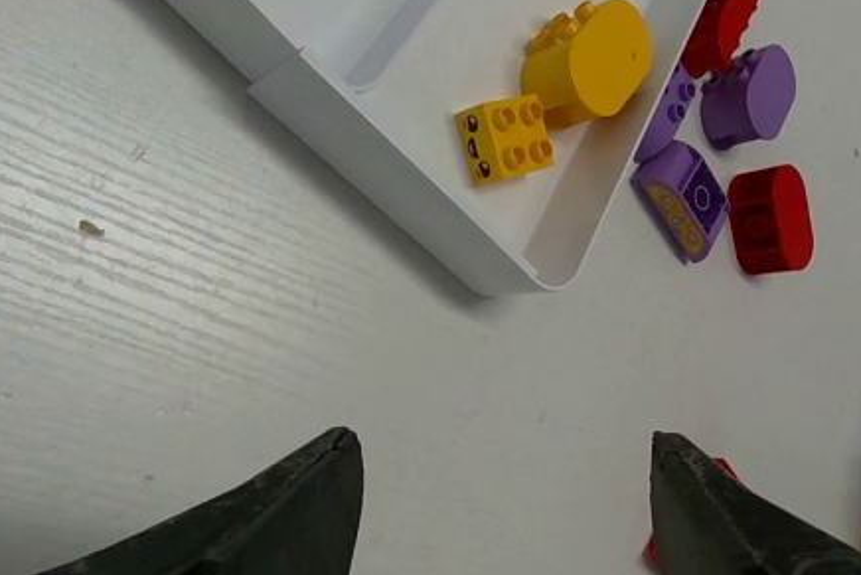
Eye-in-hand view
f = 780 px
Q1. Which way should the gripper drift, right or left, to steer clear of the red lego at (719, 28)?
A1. left

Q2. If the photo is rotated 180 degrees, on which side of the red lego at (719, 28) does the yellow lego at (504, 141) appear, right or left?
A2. right

